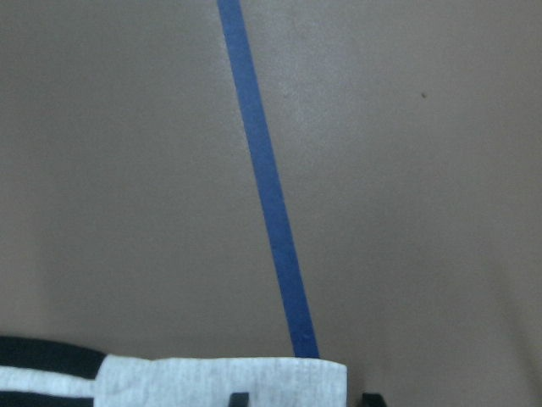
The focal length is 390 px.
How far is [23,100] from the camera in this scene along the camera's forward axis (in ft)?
0.588

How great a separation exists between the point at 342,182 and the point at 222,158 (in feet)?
0.178

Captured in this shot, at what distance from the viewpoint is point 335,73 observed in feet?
0.588

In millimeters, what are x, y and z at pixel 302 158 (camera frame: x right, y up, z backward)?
(14, 19, -174)

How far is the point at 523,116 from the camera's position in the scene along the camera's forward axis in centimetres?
17.5

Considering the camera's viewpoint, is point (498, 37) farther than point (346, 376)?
Yes

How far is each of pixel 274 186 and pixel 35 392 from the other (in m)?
0.129

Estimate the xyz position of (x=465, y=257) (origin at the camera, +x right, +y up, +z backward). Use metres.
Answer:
(0.083, -0.024, -0.167)

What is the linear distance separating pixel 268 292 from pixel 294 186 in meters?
0.047

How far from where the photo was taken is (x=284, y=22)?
7.20 inches

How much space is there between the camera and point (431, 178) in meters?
0.172

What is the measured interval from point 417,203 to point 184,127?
10.9cm

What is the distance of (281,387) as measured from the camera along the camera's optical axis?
0.508 ft

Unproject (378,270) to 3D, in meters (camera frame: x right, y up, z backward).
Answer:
(0.045, -0.029, -0.167)

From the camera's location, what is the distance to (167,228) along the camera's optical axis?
6.72 inches

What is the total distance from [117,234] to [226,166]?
0.183 ft

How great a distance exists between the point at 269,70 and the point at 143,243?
0.096 m

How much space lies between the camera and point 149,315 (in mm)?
166

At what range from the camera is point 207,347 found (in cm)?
16.4
